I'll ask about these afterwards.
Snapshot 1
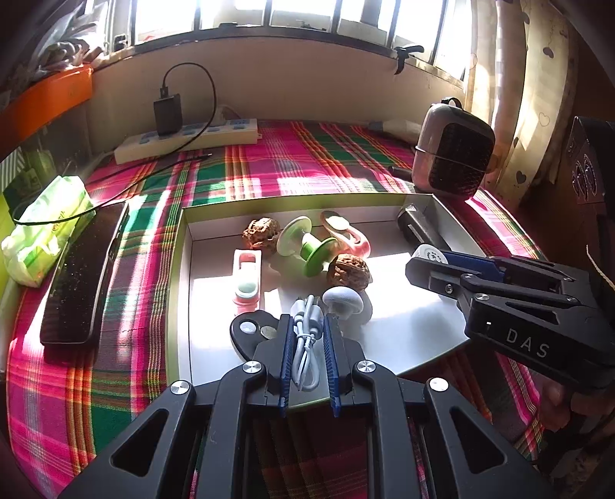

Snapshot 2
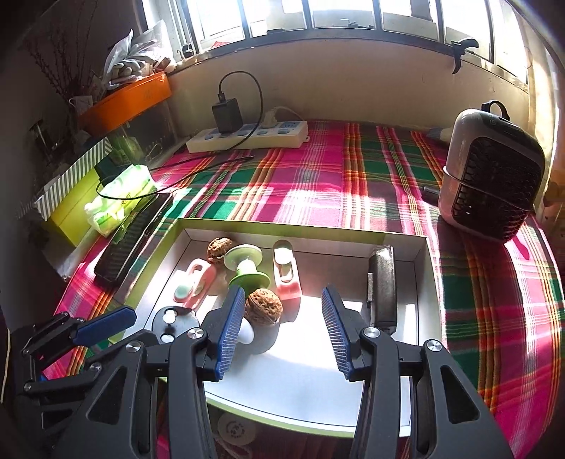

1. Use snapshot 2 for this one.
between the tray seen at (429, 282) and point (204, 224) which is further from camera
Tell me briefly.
The farther one is point (204, 224).
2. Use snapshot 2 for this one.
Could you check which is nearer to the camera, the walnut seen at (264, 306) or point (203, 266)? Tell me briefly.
The walnut seen at (264, 306), by the look of it.
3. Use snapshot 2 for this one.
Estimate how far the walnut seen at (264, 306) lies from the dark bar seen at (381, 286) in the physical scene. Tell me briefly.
Estimated: 8.5 centimetres.
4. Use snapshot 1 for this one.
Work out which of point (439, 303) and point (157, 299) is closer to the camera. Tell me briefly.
The nearer one is point (157, 299).
